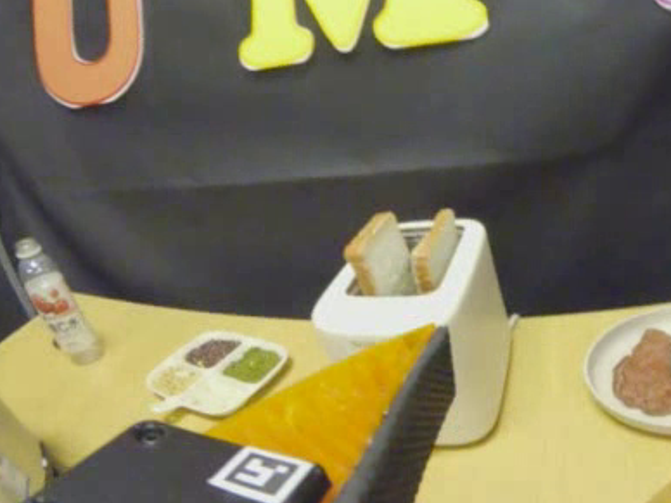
Along the camera's viewing axis, the spot at pixel column 315, row 130 is 76.1 cm out.
The spot at pixel column 626, row 170 sits 61.1 cm from the camera.
The range from the camera to the spot at pixel column 386, row 4 is 66.1 cm.
Depth-wise, the spot at pixel column 286, row 229 exceeds the spot at pixel column 358, row 244 by 34.3 cm.
In camera coordinates, the spot at pixel column 255, row 196 has a depth of 83.2 cm.
